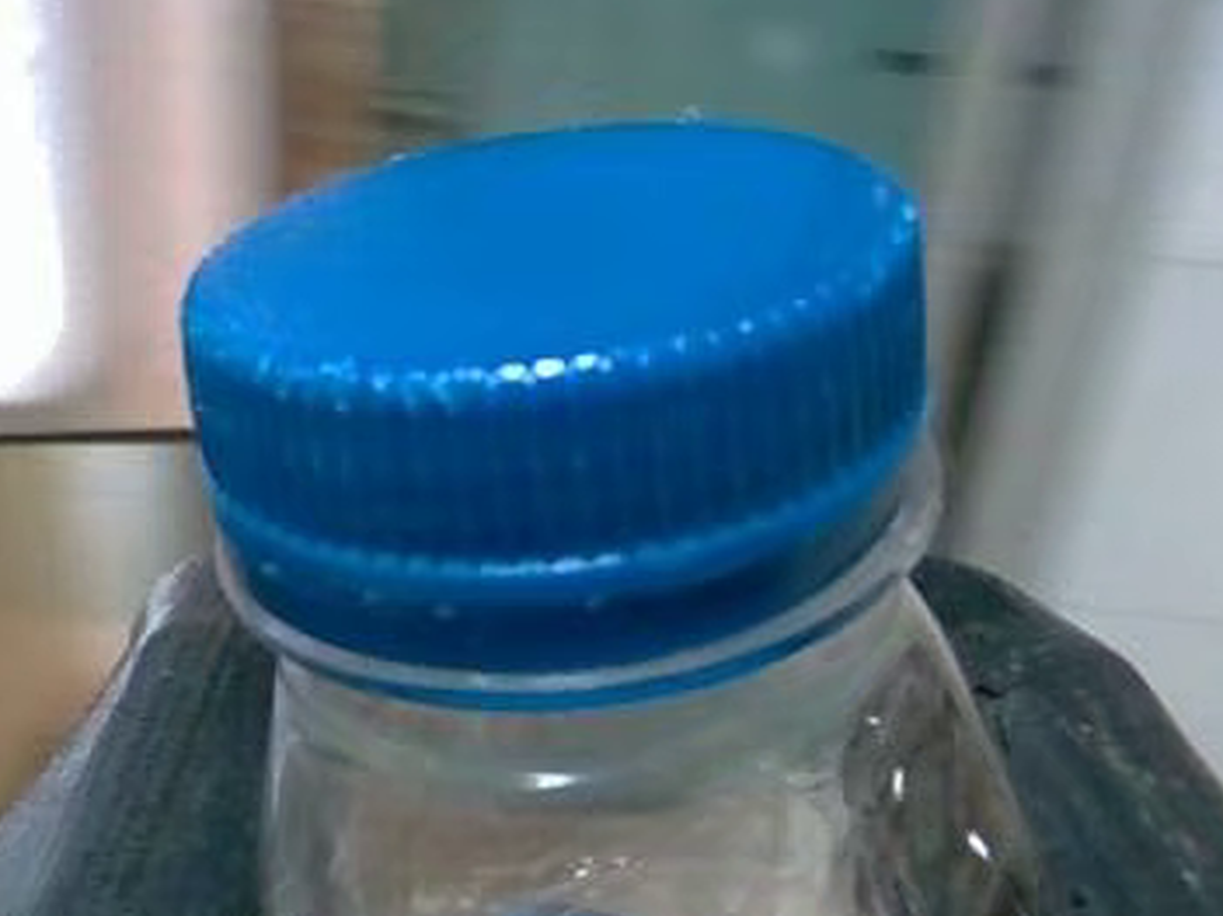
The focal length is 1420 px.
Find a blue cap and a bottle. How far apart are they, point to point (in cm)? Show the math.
Blue cap: at (461, 447), depth ~ 5.5 cm
Bottle: at (639, 430), depth ~ 5.5 cm
Difference in the image plane ~ 0.7 cm
Depth difference = 5.5 - 5.5 = 0.0 cm
Straight-line distance = sqrt(difference in the image plane**2 + depth difference**2) = sqrt(0.7**2 + 0.0**2) = 0.7 cm
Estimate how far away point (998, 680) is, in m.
0.071
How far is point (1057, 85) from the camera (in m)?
0.953
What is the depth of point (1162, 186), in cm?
91.7
